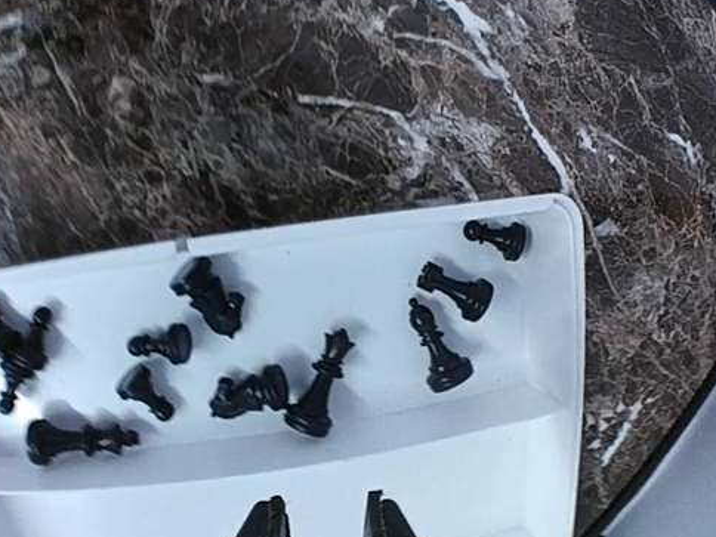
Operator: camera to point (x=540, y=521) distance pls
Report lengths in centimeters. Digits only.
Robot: 20.8
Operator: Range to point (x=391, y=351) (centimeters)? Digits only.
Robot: 19.9
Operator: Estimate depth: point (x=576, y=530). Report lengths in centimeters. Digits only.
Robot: 24.1
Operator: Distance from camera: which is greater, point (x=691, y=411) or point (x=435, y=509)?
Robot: point (x=691, y=411)
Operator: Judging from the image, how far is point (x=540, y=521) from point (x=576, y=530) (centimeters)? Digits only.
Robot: 5.7
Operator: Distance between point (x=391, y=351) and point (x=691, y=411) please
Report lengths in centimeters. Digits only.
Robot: 21.6
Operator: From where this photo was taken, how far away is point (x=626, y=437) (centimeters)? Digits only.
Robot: 23.8
